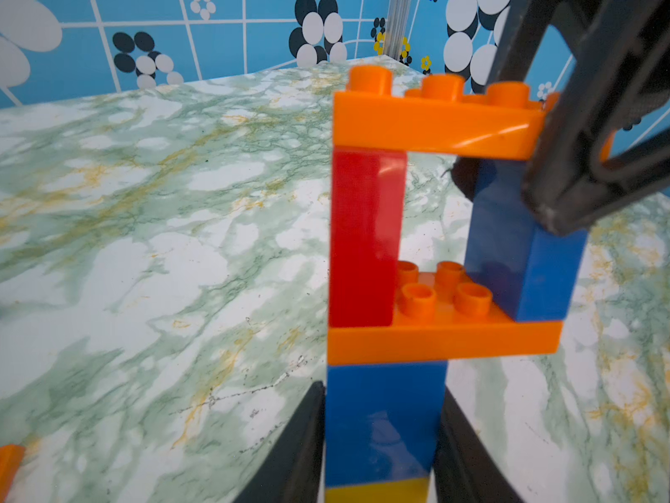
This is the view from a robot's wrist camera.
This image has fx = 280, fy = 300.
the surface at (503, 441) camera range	18.9 cm
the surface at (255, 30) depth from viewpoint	55.4 cm
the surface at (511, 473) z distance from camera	17.8 cm
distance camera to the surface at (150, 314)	23.4 cm
